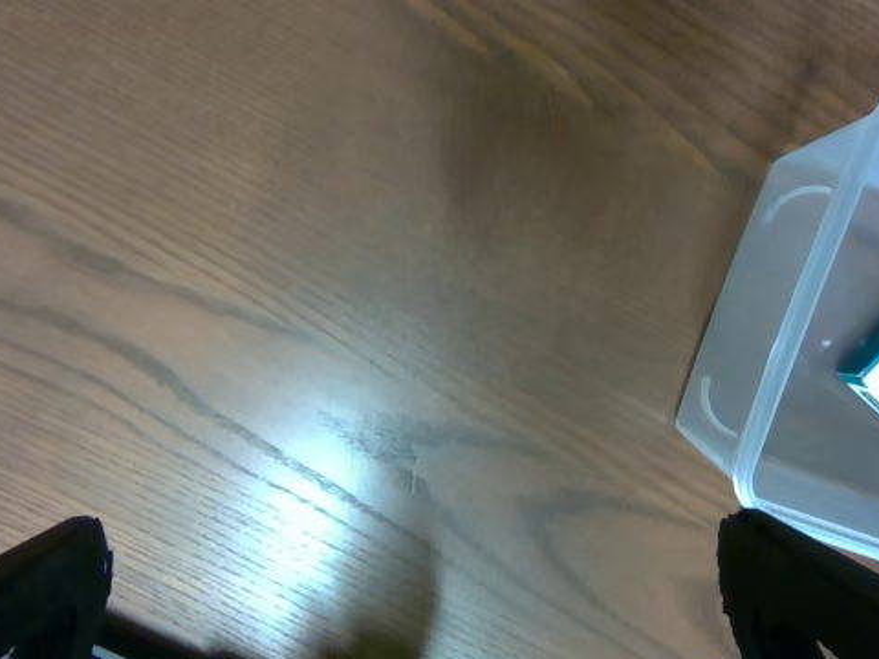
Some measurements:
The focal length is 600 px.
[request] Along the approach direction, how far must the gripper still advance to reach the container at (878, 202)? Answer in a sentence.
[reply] The container is 251 mm ahead.
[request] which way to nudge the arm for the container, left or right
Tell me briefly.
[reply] Right, as far as I can tell.
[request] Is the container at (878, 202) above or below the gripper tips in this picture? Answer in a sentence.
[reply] In the picture, the container at (878, 202) is above the gripper tips.
